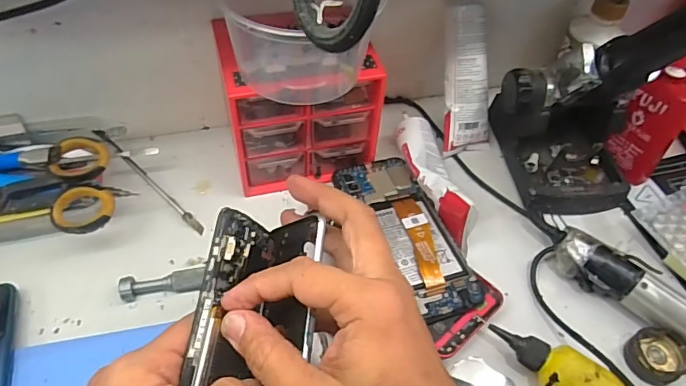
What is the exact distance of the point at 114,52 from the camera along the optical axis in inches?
17.70

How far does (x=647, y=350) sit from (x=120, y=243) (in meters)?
0.42

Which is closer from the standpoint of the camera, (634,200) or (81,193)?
(81,193)

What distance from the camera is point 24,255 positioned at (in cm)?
38.8

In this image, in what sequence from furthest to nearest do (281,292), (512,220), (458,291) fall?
(512,220) → (458,291) → (281,292)

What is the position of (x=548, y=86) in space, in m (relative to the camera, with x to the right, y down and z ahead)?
(0.179, -0.093, 0.427)

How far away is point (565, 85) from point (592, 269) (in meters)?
0.15

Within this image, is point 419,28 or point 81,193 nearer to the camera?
point 81,193

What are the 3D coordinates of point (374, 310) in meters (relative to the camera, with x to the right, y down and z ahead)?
(0.015, 0.055, 0.229)

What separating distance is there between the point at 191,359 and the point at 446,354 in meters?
0.18

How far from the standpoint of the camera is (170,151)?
48.1 centimetres

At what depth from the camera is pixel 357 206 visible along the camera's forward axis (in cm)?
28.2

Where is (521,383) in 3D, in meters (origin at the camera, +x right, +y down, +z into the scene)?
(0.130, 0.138, 0.353)

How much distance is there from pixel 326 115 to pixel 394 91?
0.492ft

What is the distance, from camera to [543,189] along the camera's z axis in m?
0.44

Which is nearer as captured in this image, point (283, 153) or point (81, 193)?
point (81, 193)

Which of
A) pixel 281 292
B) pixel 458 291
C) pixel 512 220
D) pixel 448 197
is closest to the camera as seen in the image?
pixel 281 292

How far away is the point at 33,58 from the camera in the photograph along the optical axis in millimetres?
422

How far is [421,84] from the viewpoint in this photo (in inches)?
21.28

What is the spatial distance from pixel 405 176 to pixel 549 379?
7.91 inches

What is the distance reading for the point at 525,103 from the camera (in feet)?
1.42

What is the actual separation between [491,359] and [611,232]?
18.4 centimetres

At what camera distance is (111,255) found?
1.296 ft
